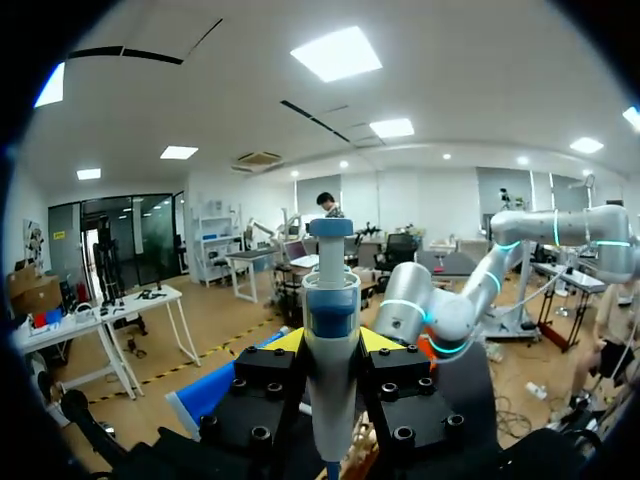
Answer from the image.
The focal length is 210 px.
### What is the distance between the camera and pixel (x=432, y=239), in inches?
Its depth is about 191.0 in.

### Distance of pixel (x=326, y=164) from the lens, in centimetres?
464.6 cm or so.

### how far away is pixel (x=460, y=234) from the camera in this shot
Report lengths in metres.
It's roughly 4.531 m from the lens.

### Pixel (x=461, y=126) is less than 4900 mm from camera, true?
yep

